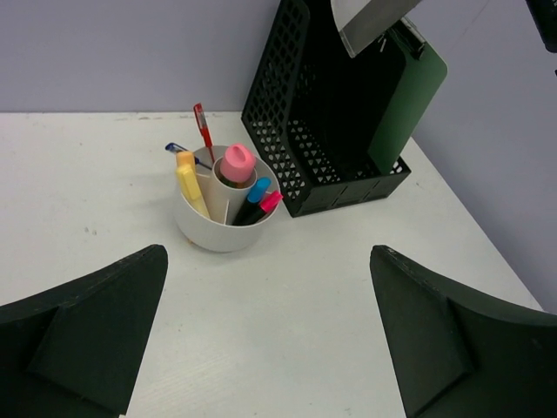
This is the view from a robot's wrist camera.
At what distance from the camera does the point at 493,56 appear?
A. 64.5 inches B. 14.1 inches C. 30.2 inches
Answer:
C. 30.2 inches
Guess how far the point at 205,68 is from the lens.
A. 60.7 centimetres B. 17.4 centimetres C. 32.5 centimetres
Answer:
A. 60.7 centimetres
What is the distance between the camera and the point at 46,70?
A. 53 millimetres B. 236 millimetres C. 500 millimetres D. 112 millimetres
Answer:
C. 500 millimetres
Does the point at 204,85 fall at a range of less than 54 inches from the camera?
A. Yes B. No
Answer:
A. Yes
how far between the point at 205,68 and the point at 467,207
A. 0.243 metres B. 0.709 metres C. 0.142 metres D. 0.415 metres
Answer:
B. 0.709 metres
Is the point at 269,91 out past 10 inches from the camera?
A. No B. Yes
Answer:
B. Yes
